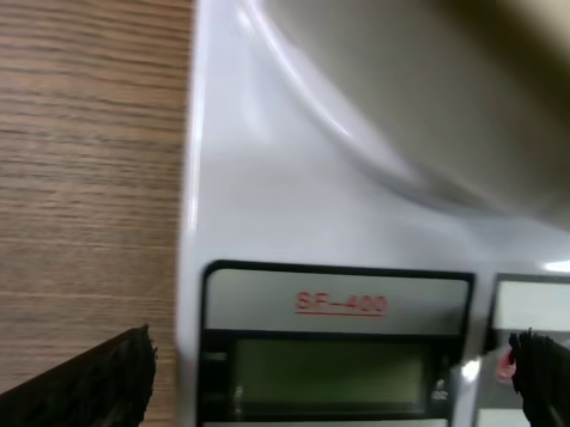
Which would a vertical shutter slit moving right-to-left across the frame expose last, the small red button near x=509, y=364 or the display? the display
To make the display's bounding box enclose the small red button near x=509, y=364 as well, do you extend it on the right or left side? right
